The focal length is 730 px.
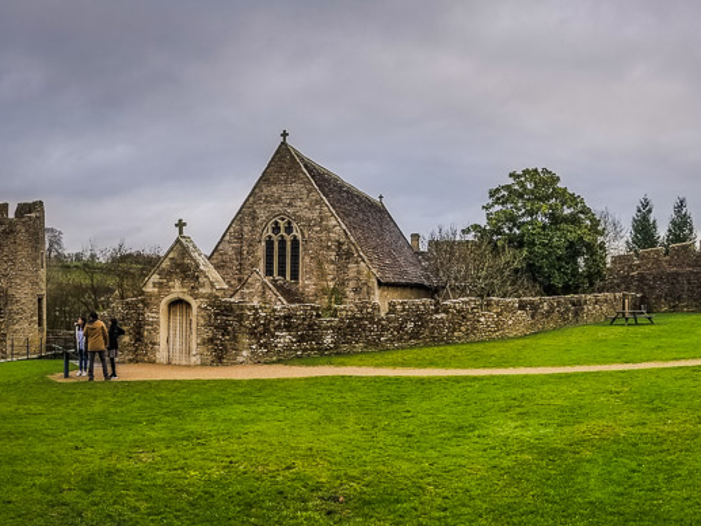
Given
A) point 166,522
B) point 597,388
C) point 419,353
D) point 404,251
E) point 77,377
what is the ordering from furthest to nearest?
point 404,251 > point 419,353 > point 77,377 > point 597,388 > point 166,522

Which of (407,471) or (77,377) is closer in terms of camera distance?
(407,471)

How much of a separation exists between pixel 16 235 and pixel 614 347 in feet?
114

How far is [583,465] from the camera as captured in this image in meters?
9.81

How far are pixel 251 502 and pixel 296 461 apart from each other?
145cm

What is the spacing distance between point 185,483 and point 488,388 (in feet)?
25.2

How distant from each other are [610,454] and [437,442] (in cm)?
270

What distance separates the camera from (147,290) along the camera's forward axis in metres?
23.3

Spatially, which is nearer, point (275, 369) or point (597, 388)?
point (597, 388)

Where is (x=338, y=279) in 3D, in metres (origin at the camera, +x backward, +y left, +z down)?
(-33.65, 0.54, 0.79)

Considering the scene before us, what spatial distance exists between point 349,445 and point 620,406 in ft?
16.7

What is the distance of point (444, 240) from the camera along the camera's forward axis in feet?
177

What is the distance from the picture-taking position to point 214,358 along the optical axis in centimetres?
2258

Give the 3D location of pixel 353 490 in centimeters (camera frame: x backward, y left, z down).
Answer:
(-963, -4, 301)

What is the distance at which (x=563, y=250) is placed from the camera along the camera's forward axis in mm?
44709

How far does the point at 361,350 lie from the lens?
24.1 metres

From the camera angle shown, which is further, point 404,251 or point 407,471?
point 404,251

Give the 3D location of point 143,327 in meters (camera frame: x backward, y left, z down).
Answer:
(-23.69, 6.57, 2.07)

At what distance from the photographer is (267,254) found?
35204 millimetres

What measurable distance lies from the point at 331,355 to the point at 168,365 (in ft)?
16.5

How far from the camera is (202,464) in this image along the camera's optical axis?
35.4ft

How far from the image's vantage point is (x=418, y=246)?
57468 millimetres

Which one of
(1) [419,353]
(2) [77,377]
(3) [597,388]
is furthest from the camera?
(1) [419,353]
